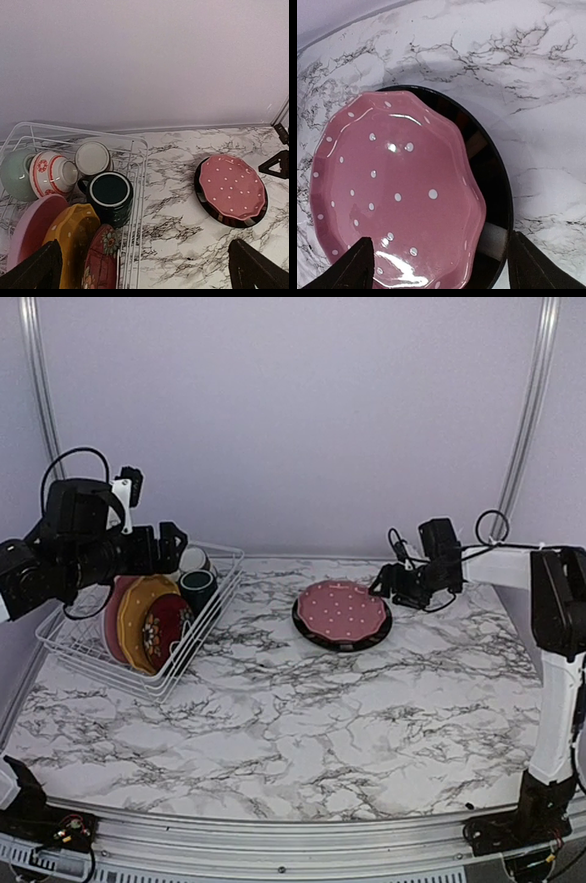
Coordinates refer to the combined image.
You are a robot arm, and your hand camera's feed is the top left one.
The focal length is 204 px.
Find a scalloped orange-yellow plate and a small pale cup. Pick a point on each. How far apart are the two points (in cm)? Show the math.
Scalloped orange-yellow plate: at (73, 235), depth ≈ 22.7 cm
Small pale cup: at (93, 158), depth ≈ 37.3 cm
Gap across the image ≈ 9.0 cm
Depth gap = 37.3 − 22.7 = 14.6 cm
Straight-line distance = √(gap across the image² + depth gap²) = √(9.0² + 14.6²) = 17.2 cm
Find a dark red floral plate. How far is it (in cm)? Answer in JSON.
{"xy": [102, 259], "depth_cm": 26.2}
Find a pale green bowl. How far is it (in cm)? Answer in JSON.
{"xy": [14, 174], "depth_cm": 34.2}
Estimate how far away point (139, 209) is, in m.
0.443
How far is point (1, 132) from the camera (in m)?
0.498
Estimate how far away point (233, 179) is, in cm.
50.0
